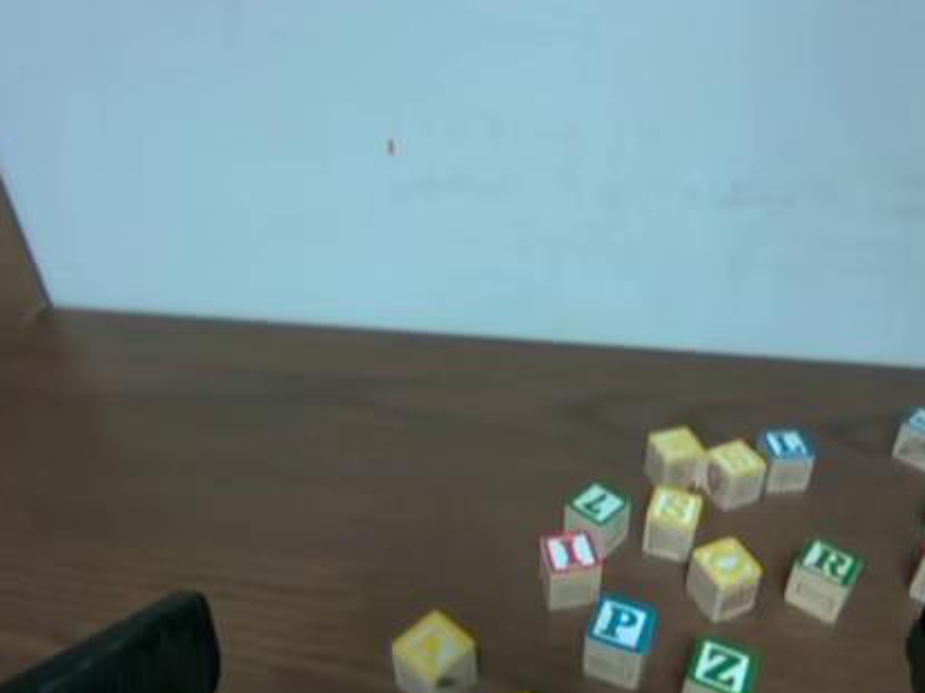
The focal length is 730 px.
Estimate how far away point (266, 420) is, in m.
0.55
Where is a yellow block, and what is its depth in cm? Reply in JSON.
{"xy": [435, 656], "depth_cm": 35.0}
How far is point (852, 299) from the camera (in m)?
0.61
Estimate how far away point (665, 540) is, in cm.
43.9
